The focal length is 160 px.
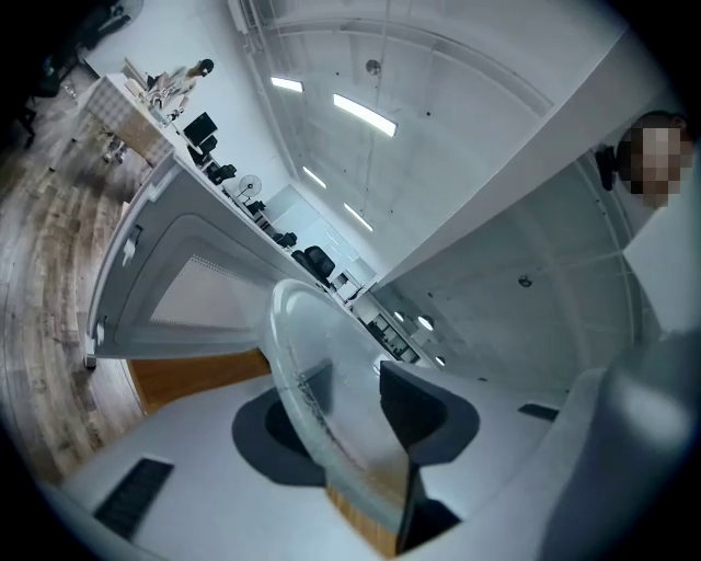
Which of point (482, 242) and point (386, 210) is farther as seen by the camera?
point (386, 210)

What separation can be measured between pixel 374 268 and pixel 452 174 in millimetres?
3541

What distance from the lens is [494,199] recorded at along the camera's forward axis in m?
0.797

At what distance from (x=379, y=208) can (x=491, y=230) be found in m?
2.641

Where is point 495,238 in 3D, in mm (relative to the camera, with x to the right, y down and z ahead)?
(2164, -649, 1978)

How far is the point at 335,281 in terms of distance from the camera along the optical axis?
513.8 centimetres

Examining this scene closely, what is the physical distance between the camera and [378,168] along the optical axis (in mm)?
3003

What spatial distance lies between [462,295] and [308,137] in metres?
5.687

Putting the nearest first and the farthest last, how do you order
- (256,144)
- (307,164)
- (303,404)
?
(303,404)
(256,144)
(307,164)

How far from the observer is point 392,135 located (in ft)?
5.290

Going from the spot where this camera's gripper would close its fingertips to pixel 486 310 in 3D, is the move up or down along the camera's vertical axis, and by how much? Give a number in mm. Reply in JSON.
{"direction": "down", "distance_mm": 575}

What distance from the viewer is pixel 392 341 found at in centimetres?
552.6

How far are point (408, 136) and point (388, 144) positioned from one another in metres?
0.458

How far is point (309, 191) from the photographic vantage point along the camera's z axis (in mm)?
5062

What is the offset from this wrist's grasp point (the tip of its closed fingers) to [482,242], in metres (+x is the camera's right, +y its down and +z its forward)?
(2.097, -0.677, 2.105)

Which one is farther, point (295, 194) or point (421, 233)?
point (295, 194)

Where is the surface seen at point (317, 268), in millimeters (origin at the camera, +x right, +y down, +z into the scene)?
(-315, -114, 1494)

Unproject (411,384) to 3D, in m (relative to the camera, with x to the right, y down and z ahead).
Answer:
(0.028, 0.048, 0.067)

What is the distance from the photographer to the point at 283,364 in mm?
71

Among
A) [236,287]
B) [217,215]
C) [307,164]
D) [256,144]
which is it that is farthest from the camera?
[307,164]

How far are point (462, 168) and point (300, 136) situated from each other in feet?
14.169

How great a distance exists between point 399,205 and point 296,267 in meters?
3.742

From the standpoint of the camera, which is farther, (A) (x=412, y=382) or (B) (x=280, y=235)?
(B) (x=280, y=235)

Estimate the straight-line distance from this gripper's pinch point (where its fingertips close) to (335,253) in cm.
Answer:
508.4

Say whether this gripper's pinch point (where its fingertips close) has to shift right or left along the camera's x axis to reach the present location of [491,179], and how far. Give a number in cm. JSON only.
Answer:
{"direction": "right", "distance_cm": 82.3}

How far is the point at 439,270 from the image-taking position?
346.9cm

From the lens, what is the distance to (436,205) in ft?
8.673
